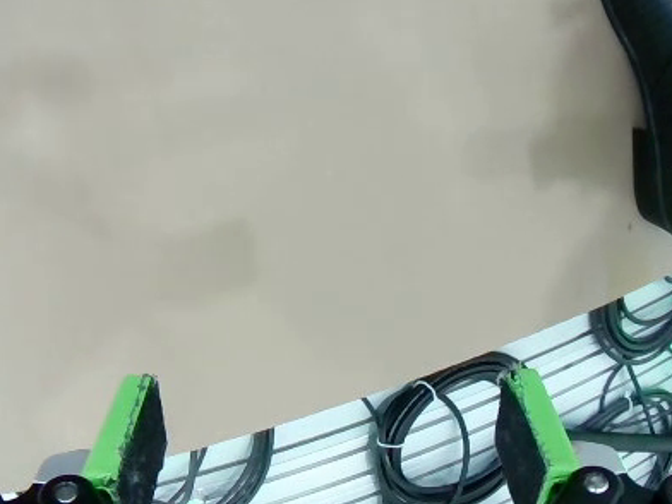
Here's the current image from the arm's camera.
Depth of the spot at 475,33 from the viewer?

33 cm.

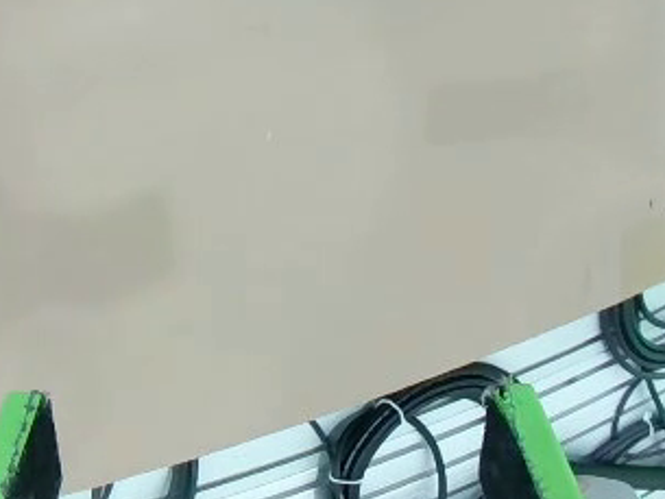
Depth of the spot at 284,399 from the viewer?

37 cm.

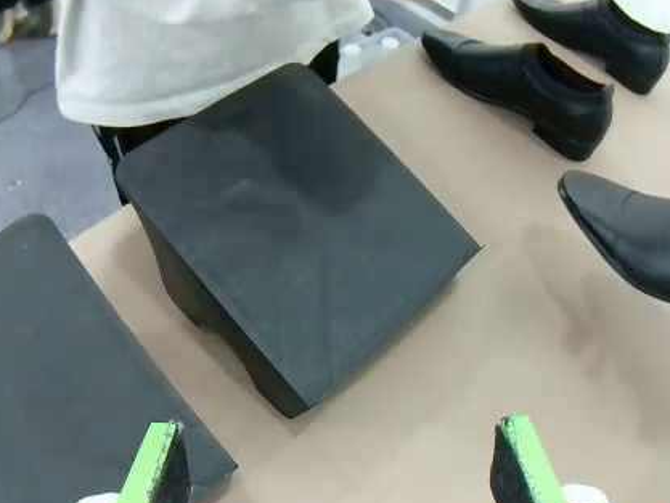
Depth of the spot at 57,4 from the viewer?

216 cm.

